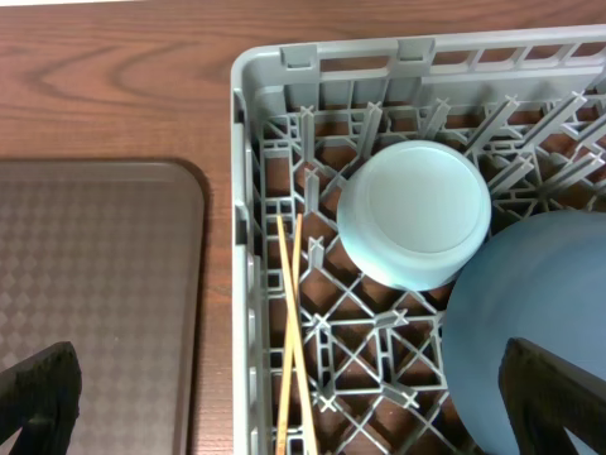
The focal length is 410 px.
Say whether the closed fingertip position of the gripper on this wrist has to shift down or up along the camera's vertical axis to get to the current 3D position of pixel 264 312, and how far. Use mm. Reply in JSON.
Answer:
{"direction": "down", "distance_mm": 37}

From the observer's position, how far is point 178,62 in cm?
44.4

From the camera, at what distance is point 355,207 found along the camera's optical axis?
30.0cm

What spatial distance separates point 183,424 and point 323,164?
0.854 ft

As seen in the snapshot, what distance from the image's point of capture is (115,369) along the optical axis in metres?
0.35

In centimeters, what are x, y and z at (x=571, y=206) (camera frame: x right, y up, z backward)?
(24.2, 1.9, -37.3)

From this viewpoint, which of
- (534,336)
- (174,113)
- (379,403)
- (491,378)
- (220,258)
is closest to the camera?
(491,378)

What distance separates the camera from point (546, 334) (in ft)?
0.82

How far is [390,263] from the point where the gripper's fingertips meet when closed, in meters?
0.21

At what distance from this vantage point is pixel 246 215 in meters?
0.30

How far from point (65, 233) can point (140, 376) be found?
0.16m

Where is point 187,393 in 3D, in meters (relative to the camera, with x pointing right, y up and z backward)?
(-0.098, -0.141, -0.345)

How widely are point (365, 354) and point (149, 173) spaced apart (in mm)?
267

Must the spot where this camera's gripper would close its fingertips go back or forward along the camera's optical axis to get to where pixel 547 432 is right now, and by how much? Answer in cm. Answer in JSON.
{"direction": "back", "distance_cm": 2.2}

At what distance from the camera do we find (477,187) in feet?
0.97

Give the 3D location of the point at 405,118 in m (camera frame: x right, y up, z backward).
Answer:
(0.100, 0.107, -0.402)

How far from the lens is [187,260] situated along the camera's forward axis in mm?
379

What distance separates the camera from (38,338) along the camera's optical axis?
0.36 meters

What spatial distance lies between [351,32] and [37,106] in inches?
13.86

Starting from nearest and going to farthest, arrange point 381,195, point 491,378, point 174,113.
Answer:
point 491,378
point 381,195
point 174,113

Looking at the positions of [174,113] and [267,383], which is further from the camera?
[174,113]

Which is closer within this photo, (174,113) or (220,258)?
(220,258)

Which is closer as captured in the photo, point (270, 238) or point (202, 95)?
point (270, 238)

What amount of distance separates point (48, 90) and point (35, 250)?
183 millimetres

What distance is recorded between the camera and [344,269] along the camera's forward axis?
0.37 meters

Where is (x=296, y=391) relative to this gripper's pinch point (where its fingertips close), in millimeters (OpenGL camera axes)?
(-3, -100, -241)

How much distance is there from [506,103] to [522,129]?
53mm
